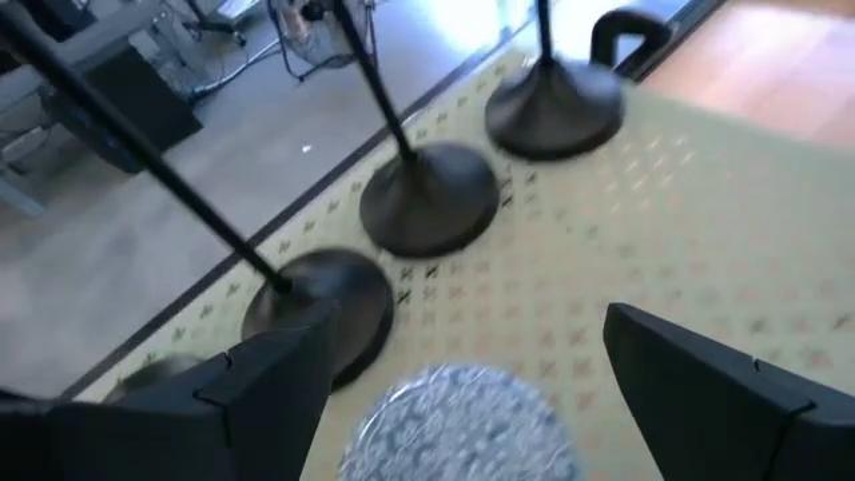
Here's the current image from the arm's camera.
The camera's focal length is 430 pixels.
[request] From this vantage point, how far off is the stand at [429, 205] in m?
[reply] 0.185
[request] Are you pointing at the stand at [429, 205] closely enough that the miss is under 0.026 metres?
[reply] Yes.
